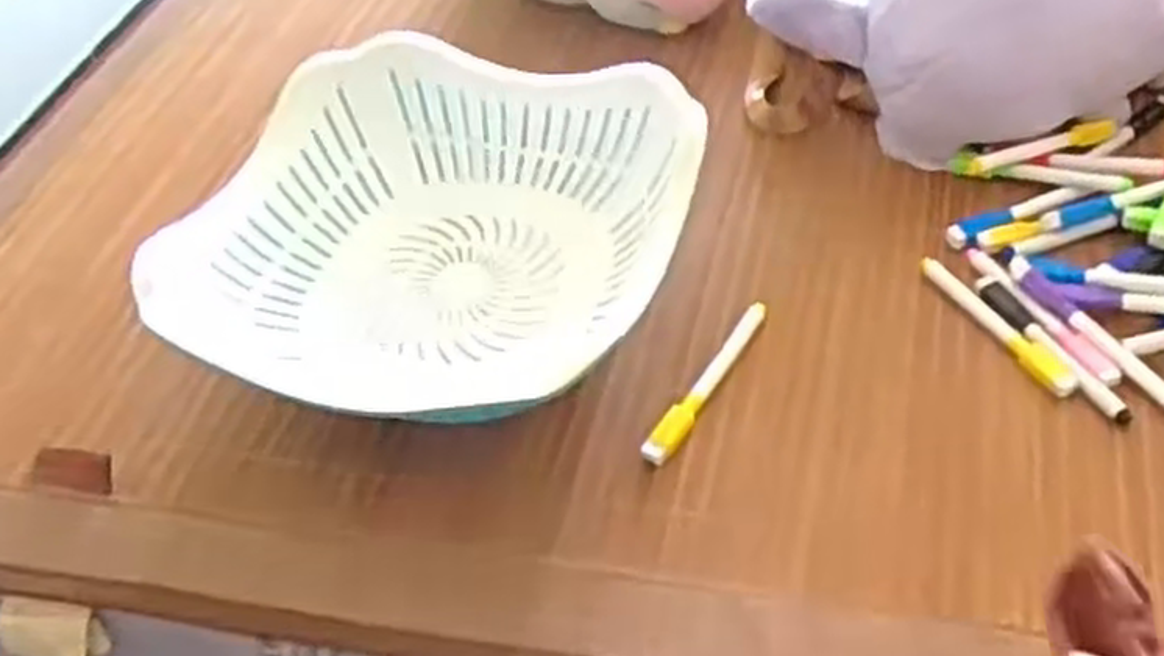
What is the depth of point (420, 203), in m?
0.631
